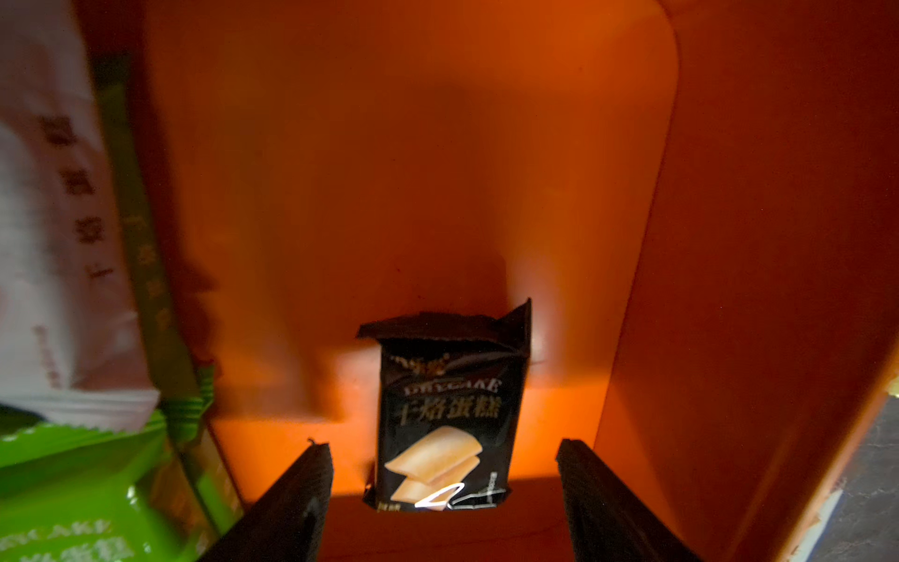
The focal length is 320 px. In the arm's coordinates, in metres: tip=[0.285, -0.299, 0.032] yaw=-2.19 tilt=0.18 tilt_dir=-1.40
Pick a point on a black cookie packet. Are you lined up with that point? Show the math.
Black cookie packet: at (445, 418)
Going straight down, the gripper lands at: (446, 451)
Gap right in the image ~ 0.000 m
Gap up in the image ~ 0.012 m
Image right, in the arm's axes = (cos(yaw), sin(yaw)) = (cos(-2.19), sin(-2.19)) = (-0.580, -0.814)
Image up, in the arm's axes = (-sin(yaw), cos(yaw)) = (0.814, -0.580)
Move = gap right * image right + gap up * image up = 0.000 * (-0.580, -0.814) + 0.012 * (0.814, -0.580) = (0.010, -0.007) m
Goal = tip + move = (0.285, -0.299) + (0.010, -0.007) = (0.295, -0.306) m
Length of the move = sqrt(0.010**2 + (-0.007)**2) = 0.012 m
Lined up (within 0.02 m)? 0.012 < 0.02, so yes
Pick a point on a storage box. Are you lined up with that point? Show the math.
Storage box: at (729, 244)
Going straight down, the gripper lands at: (446, 451)
Gap right in the image ~ 0.064 m
Gap up in the image ~ 0.062 m
Image right, in the arm's axes = (cos(yaw), sin(yaw)) = (cos(-2.19), sin(-2.19)) = (-0.580, -0.814)
Image up, in the arm's axes = (-sin(yaw), cos(yaw)) = (0.814, -0.580)
Move = gap right * image right + gap up * image up = 0.064 * (-0.580, -0.814) + 0.062 * (0.814, -0.580) = (0.013, -0.088) m
Goal = tip + move = (0.285, -0.299) + (0.013, -0.088) = (0.298, -0.387) m
Length of the move = sqrt(0.013**2 + (-0.088)**2) = 0.089 m
Lined up (within 0.02 m)? 0.089 >= 0.02, so no
